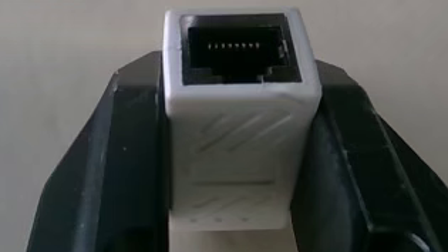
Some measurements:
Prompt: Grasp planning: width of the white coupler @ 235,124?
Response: Around 1.9 centimetres.

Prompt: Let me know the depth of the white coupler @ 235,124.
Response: Around 7.6 centimetres.

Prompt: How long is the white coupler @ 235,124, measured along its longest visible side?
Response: Around 3.5 centimetres.

